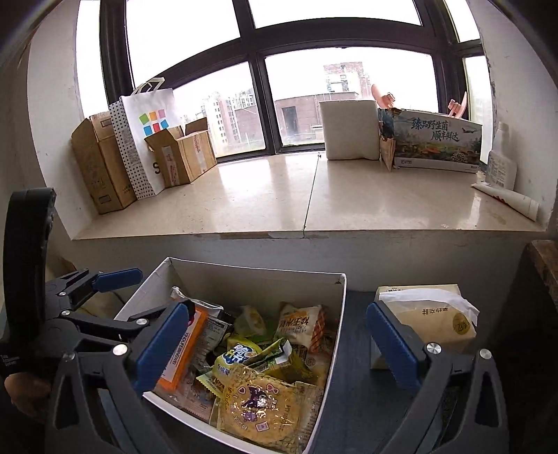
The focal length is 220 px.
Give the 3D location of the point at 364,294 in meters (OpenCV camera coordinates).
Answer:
(0.157, 0.092, 0.344)

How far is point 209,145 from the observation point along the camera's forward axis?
77.6 cm

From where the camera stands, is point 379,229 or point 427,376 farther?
point 379,229

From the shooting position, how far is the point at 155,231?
41.5 centimetres

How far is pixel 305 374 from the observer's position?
8.05 inches

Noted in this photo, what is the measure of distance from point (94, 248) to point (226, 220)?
537 mm

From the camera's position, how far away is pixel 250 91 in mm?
681

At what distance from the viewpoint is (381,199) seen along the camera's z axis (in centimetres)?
35.1

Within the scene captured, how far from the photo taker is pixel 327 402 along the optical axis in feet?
0.70

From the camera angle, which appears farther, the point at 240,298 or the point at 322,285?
the point at 240,298

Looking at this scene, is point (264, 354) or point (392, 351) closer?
point (392, 351)

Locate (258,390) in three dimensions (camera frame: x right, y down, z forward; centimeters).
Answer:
(-1.6, 14.5, 17.3)

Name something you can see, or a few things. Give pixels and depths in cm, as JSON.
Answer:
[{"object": "tissue pack", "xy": [429, 321], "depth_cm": 19.0}, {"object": "dark table", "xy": [356, 402], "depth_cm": 20.3}, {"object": "yellow round-cake packet", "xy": [260, 405], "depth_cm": 16.3}, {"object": "printed carton", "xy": [436, 143], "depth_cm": 40.3}]

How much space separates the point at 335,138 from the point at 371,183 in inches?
8.45

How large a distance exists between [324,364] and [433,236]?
238mm

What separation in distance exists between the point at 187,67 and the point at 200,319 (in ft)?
3.10

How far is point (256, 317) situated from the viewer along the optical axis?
289 millimetres

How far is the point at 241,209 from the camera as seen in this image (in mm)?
416
